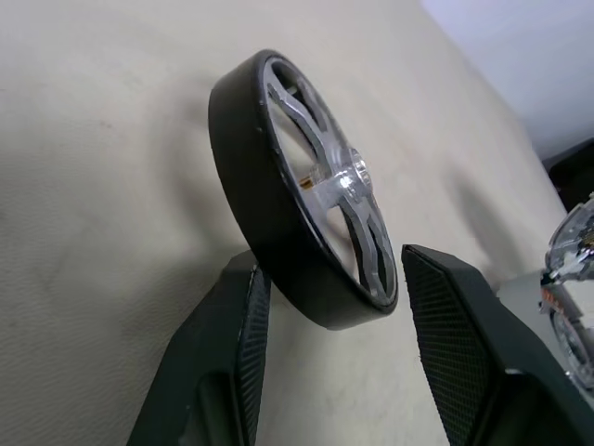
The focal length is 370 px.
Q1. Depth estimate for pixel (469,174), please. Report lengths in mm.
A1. ~323mm

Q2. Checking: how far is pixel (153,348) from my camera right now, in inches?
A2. ~3.3in

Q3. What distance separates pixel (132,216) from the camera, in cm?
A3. ~9.5cm

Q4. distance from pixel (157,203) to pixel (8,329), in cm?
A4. ~4.5cm

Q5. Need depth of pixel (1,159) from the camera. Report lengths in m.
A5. ~0.081m

